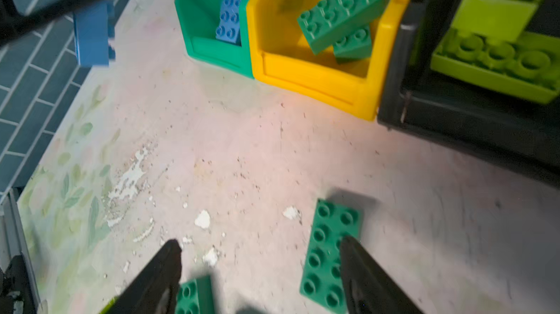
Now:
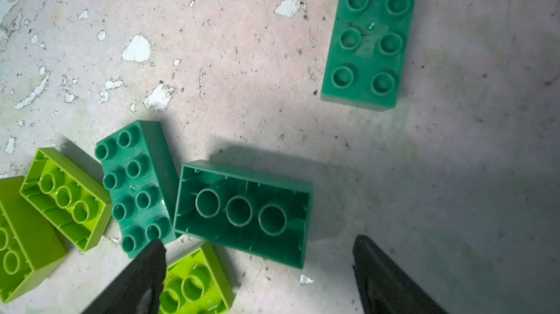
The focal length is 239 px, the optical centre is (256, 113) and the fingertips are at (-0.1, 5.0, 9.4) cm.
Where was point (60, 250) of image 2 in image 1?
out of view
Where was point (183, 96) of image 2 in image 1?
[225, 260]
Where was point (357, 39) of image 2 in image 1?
[318, 262]
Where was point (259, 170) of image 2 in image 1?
out of view
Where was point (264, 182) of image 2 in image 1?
out of view
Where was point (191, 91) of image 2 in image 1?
[230, 258]
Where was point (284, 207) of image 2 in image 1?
out of view
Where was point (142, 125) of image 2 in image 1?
[197, 282]
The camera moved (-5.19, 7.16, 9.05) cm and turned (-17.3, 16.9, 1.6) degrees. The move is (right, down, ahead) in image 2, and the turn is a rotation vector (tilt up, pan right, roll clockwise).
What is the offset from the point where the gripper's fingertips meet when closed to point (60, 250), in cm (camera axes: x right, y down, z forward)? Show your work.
In image 1: out of view, so can't triangulate
Estimated depth ≈ 15.6 cm
Right of the camera ≈ -12.9 cm
Down from the camera ≈ 8.4 cm
From the fingertips = (right, down, depth) - fingertips = (-12.9, 8.4, 15.6) - (-0.1, 5.0, 9.4) = (-12.8, 3.4, 6.2) cm
Would closing now pinch that exact spot? no
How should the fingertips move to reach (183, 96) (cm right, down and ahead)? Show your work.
In image 1: (225, 260)
Lens distortion: small, but non-square pixels can throw off triangulation
Estimated depth ≈ 14.8 cm
Right of the camera = (x - centre x) × depth / focal length = (183 - 256) × 14.8 / 239 = -4.5 cm
Down from the camera = (y - centre y) × depth / focal length = (96 - 113) × 14.8 / 239 = -1.1 cm
From the fingertips = (right, down, depth) - fingertips = (-4.5, -1.1, 14.8) - (-0.1, 5.0, 9.4) = (-4.4, -6.1, 5.4) cm
Would closing now pinch that exact spot? no
